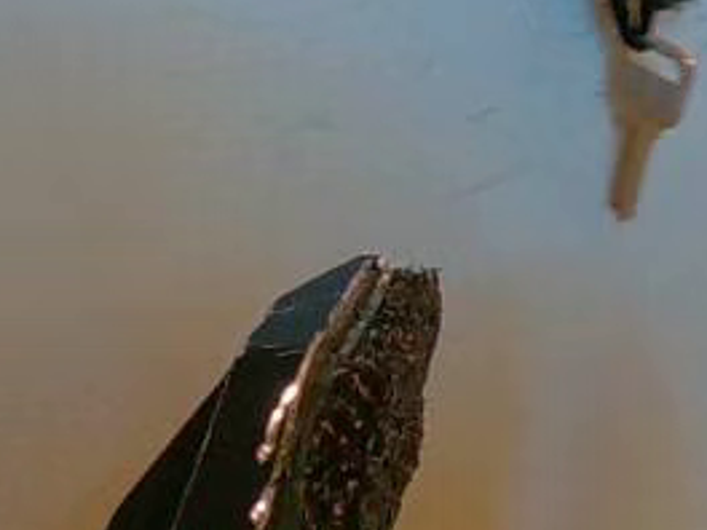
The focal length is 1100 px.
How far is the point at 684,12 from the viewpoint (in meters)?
0.218

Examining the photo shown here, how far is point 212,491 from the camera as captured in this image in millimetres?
80

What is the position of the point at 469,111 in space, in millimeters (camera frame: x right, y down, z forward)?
(24, -31, 222)

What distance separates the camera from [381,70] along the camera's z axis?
217mm

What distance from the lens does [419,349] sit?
0.110 metres

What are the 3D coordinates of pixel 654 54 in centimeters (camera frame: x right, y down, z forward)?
(6.3, -4.4, 22.1)

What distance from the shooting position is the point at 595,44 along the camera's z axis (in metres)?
0.219

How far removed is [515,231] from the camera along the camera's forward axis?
23.4 centimetres

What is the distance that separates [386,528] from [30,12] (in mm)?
139

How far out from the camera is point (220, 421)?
8.5 cm

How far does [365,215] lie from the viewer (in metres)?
0.229

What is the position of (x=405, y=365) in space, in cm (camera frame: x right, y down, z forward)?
(0.5, 0.9, 10.5)

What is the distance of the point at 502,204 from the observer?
0.232 metres
